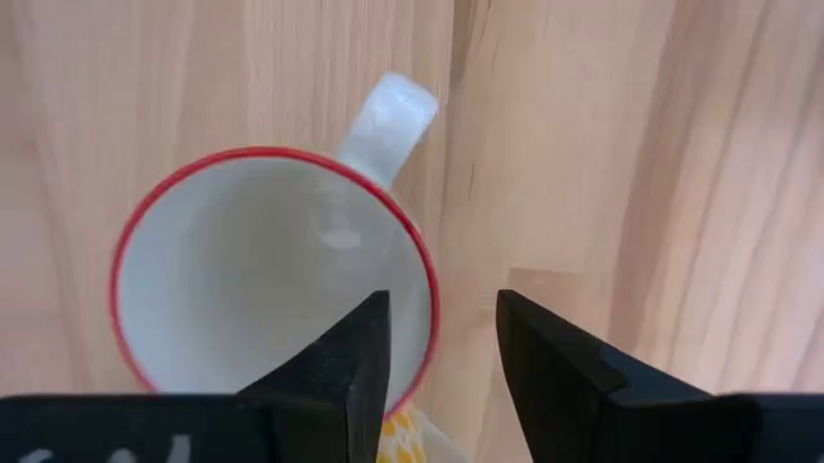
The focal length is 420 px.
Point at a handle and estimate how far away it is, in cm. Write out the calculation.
Pixel: (385, 118)
Edges: (360, 110), (414, 144)
Apparent size = sqrt((414 - 360)^2 + (144 - 110)^2) = 64 px
Real size: about 1.7 cm
Depth = focal length * real size / apparent size = 420 * 1.7 / 64 = 11.2 cm
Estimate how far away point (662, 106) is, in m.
0.240
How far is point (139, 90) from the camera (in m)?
0.193
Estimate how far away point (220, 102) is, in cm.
19.5
